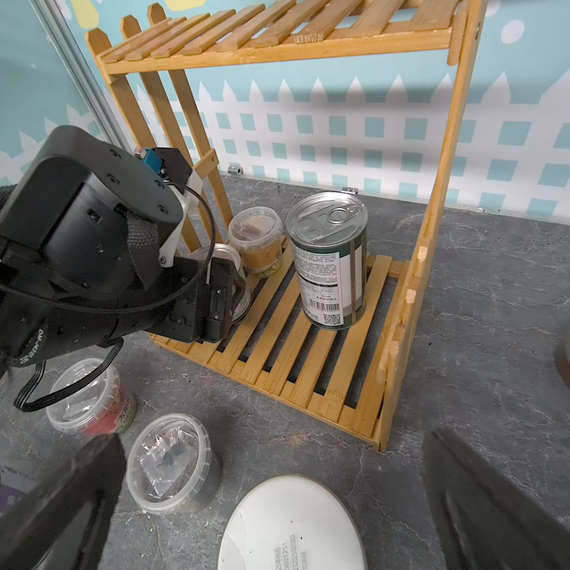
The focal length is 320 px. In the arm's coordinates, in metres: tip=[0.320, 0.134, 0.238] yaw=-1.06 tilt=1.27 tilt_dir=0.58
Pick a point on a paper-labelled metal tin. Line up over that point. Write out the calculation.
Paper-labelled metal tin: pixel (330, 261)
Where the gripper would land: (314, 541)
Error right in the picture ≈ 0.033 m
Error up in the picture ≈ 0.190 m
Picture right, in the arm's axes = (cos(yaw), sin(yaw)) = (cos(-1.06), sin(-1.06)) = (0.489, -0.872)
Picture up, in the arm's axes = (-sin(yaw), cos(yaw)) = (0.872, 0.489)
Move = error right * picture right + error up * picture up = 0.033 * (0.489, -0.872) + 0.190 * (0.872, 0.489) = (0.182, 0.064) m
Target = tip + move = (0.320, 0.134) + (0.182, 0.064) = (0.502, 0.198) m
Distance to move = sqrt(0.182^2 + 0.064^2) = 0.193 m
Already lined up (within 0.02 m)? 0.193 >= 0.02, so no
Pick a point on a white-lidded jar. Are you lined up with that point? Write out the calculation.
White-lidded jar: pixel (291, 522)
Where the gripper would land: (314, 541)
Error right in the picture ≈ -0.013 m
Error up in the picture ≈ 0.009 m
Picture right, in the arm's axes = (cos(yaw), sin(yaw)) = (cos(-1.06), sin(-1.06)) = (0.489, -0.872)
Picture up, in the arm's axes = (-sin(yaw), cos(yaw)) = (0.872, 0.489)
Move = error right * picture right + error up * picture up = -0.013 * (0.489, -0.872) + 0.009 * (0.872, 0.489) = (0.001, 0.016) m
Target = tip + move = (0.320, 0.134) + (0.001, 0.016) = (0.321, 0.150) m
Distance to move = sqrt(0.001^2 + 0.016^2) = 0.016 m
Lined up (within 0.02 m)? 0.016 < 0.02, so yes
